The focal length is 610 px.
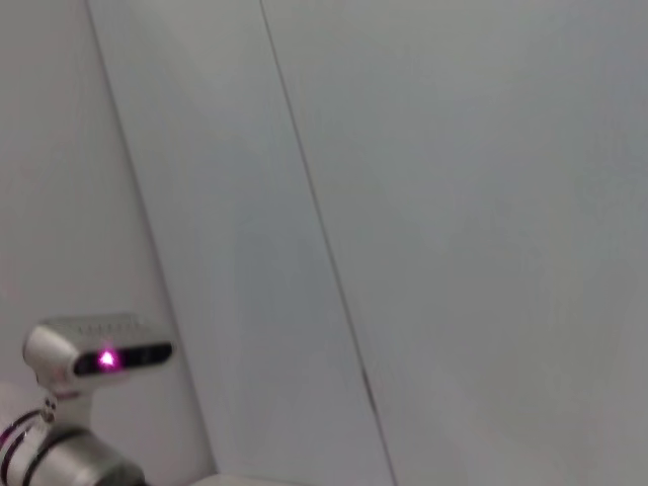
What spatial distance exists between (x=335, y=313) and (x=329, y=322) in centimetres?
1.7

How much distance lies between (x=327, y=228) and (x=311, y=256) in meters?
0.04

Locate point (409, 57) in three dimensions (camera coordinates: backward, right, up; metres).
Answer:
(-0.532, 0.068, 0.162)

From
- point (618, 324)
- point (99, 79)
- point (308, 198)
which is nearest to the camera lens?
point (618, 324)

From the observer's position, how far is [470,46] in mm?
486

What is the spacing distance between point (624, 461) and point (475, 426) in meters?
0.13

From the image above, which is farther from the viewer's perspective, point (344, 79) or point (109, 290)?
point (109, 290)

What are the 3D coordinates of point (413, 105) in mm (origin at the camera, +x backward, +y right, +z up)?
(-536, 72, 121)

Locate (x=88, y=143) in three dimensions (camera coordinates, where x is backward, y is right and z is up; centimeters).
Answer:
(-86.9, -34.0, 14.2)

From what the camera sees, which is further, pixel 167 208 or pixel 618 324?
pixel 167 208

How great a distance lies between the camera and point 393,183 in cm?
56.8

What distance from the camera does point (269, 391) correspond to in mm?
770

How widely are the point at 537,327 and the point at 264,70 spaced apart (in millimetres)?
396

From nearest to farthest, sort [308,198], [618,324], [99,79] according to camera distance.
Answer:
[618,324], [308,198], [99,79]

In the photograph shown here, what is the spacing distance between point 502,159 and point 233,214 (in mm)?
382

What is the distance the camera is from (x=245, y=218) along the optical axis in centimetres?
74.8

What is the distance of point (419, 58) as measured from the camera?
524 millimetres

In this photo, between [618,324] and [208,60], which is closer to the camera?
[618,324]

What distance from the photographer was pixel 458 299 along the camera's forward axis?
53.8cm

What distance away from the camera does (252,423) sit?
0.81 metres

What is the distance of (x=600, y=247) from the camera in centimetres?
44.0

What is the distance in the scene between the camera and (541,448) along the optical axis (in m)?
0.50

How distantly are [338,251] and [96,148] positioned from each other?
1.439 ft
